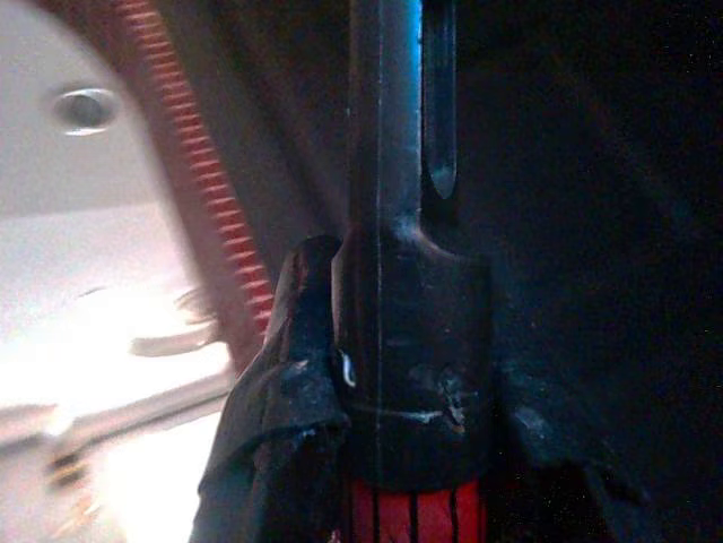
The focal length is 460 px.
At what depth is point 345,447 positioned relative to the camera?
0.06m

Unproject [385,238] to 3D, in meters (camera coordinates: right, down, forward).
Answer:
(0.003, -0.004, 0.057)

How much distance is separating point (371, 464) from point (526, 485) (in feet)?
0.06

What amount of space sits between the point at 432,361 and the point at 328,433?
0.01 m

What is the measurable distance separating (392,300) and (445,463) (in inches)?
0.83

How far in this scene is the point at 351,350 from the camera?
5.9 centimetres

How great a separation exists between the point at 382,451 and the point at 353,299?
0.064 ft

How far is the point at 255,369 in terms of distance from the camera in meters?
0.06

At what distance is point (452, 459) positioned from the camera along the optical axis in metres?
0.06

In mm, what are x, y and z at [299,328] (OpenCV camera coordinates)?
(-9, 8, 66)

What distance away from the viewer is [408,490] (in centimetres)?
5.7

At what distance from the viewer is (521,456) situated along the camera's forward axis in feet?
0.18

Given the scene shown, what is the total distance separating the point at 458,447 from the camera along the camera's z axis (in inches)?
2.21

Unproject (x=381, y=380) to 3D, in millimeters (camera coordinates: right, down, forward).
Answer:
(2, 14, 57)

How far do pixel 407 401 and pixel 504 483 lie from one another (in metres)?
0.02

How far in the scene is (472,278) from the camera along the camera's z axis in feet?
0.18

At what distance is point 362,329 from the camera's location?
58 millimetres

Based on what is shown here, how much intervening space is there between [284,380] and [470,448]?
0.081ft
